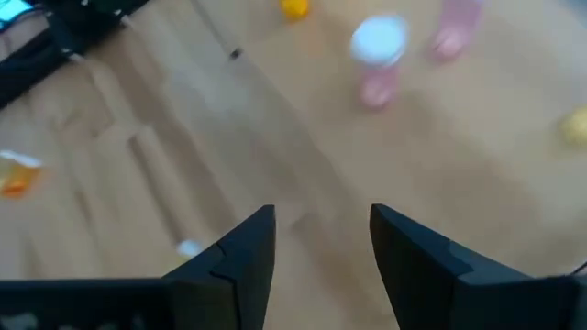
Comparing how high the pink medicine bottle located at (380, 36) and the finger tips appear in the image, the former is higher.
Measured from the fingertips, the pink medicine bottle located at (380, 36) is 4 inches away.
